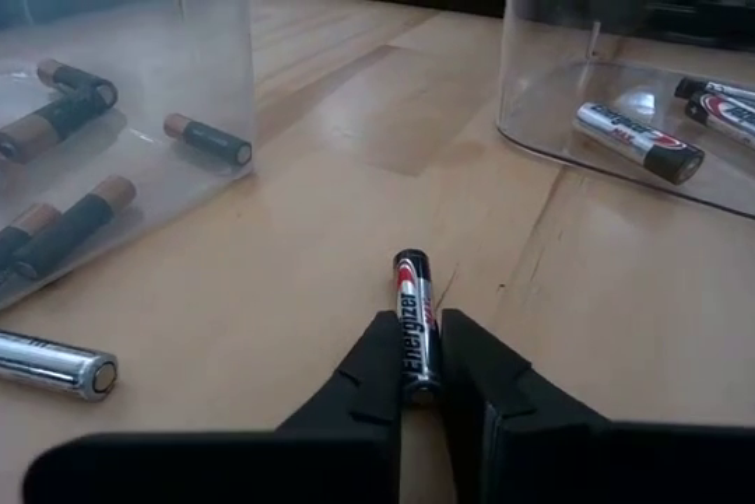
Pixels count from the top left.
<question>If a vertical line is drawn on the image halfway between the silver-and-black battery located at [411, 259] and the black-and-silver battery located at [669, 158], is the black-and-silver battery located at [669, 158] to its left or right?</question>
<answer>right</answer>
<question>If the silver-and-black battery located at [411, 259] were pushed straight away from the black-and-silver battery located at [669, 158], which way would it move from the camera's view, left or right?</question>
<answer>left</answer>
